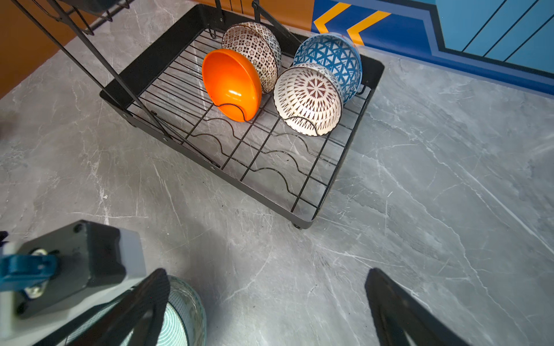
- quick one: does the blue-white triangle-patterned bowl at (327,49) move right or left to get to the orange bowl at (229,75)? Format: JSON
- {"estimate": "left"}
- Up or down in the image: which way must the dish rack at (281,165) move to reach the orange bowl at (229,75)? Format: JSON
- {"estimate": "up"}
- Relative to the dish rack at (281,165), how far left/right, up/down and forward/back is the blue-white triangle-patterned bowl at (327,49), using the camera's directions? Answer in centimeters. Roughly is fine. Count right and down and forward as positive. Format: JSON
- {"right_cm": 8, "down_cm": -19, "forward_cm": 0}
